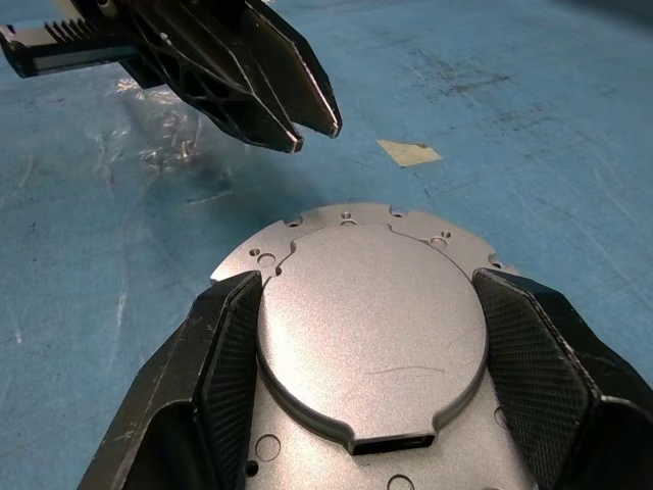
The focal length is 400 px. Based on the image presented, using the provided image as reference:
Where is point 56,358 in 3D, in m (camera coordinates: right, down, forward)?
(-0.088, 0.036, 0.131)

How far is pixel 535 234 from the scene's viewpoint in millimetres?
176

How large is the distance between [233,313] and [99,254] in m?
0.112

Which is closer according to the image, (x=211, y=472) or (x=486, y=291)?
(x=211, y=472)

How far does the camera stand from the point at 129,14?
0.127 metres

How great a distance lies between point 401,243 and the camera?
0.109 m

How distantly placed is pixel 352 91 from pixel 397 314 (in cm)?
21.2

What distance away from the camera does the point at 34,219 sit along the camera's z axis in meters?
0.177

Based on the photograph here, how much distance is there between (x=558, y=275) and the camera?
0.160 metres

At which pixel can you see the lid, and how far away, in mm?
(372, 321), 91 mm

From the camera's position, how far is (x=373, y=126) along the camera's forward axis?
9.30 inches

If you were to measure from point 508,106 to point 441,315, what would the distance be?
0.217 metres

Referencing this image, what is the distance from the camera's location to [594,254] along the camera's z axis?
0.169 metres

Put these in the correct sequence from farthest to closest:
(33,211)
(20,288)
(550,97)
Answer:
(550,97) > (33,211) > (20,288)

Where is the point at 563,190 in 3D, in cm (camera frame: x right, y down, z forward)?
(11.9, -3.0, 19.8)

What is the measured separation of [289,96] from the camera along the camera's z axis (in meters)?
0.127

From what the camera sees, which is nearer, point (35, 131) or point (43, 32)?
point (43, 32)

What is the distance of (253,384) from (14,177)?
0.628ft
